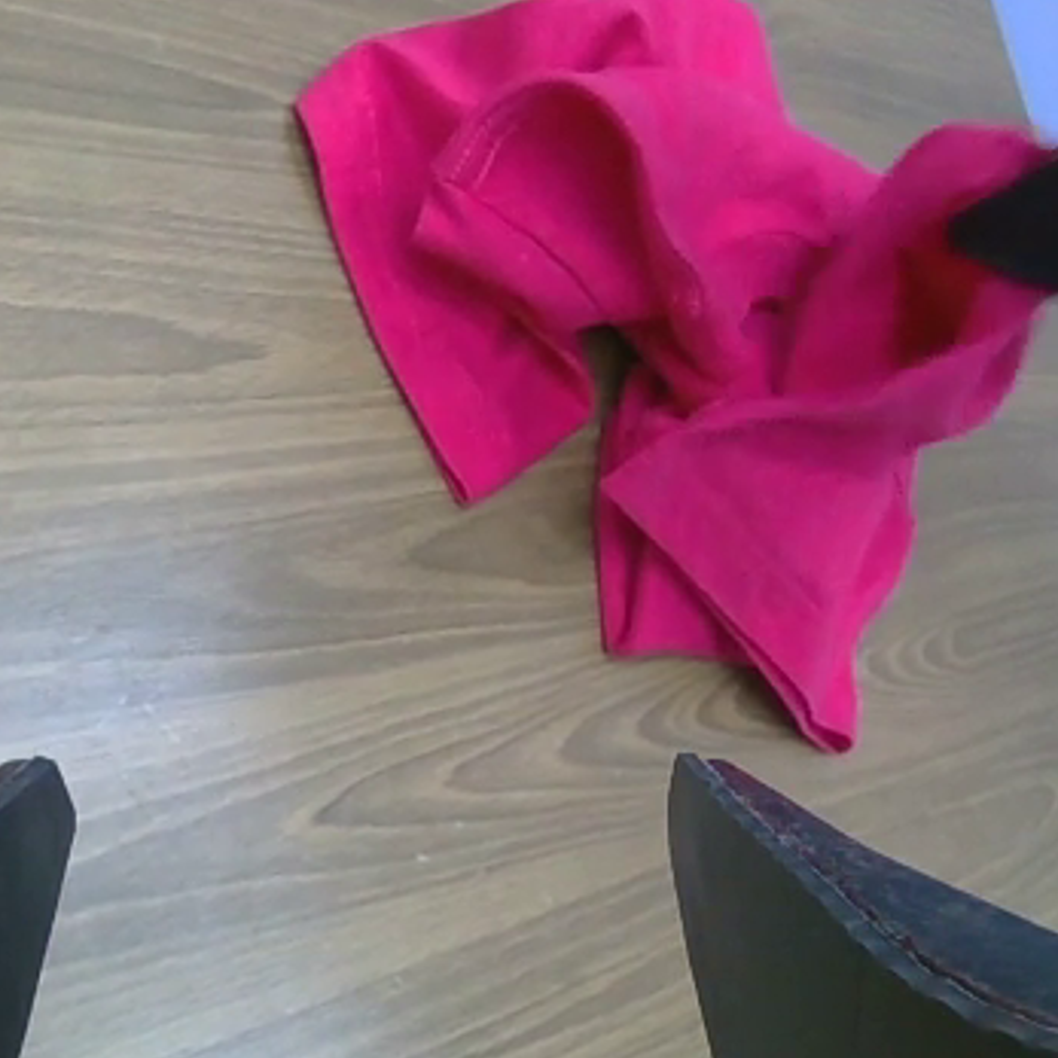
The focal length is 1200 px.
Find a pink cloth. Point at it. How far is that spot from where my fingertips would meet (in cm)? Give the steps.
Where the fingertips would meet: at (367, 785), depth ≈ 14.9 cm
Pink cloth: at (550, 166), depth ≈ 33.2 cm
Ahead = object depth - fingertip depth = 33.2 - 14.9 = 18.3 cm
Right of the fingertips ≈ 4.4 cm
Down from the fingertips ≈ -15.3 cm
Total distance = sqrt(ahead^2 + right^2 + down^2) = sqrt(18.3^2 + 4.4^2 + (-15.3)^2) = 24.3 cm
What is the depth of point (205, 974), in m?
0.28
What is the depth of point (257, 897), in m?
0.30
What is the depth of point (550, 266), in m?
0.34
